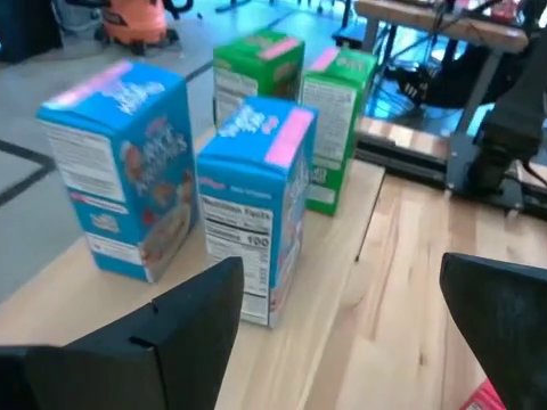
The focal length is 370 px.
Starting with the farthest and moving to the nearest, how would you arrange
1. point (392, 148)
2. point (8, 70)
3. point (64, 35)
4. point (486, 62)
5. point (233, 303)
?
point (64, 35), point (8, 70), point (486, 62), point (392, 148), point (233, 303)

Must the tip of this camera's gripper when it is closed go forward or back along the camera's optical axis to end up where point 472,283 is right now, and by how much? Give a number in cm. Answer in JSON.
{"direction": "back", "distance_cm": 2.3}

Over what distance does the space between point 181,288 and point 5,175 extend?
2.188 m

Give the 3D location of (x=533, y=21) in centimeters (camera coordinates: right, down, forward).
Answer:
(118.6, -84.1, 156.7)

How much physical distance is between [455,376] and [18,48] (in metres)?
3.367

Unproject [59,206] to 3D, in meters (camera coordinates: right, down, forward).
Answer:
(-0.956, 0.008, 1.748)

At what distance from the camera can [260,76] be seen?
0.269 meters

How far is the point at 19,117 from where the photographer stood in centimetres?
226.4

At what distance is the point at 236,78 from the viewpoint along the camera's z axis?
277 mm

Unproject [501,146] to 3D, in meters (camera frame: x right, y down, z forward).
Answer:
(0.347, -0.089, 0.529)

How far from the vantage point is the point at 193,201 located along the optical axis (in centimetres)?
28.6

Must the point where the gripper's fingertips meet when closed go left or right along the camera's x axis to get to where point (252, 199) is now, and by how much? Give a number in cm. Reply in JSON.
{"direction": "left", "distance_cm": 3.0}

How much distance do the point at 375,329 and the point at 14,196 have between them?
188.7 cm

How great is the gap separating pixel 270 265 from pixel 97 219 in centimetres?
11.0

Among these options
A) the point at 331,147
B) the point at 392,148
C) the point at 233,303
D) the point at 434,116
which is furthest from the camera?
the point at 434,116

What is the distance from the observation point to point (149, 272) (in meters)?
0.252

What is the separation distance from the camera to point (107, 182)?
0.203 meters

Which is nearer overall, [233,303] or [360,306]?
[233,303]

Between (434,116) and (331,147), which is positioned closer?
(331,147)

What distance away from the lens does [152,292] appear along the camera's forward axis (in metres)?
0.254

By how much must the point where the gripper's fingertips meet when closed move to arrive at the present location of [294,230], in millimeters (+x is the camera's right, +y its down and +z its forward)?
(-8, -5, 109)

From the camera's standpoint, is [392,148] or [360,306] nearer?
[360,306]

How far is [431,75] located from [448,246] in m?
1.806

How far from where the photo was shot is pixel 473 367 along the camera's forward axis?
37.5cm

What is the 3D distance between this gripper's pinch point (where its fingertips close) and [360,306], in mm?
346

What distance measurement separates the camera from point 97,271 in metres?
0.264

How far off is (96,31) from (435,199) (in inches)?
133.79
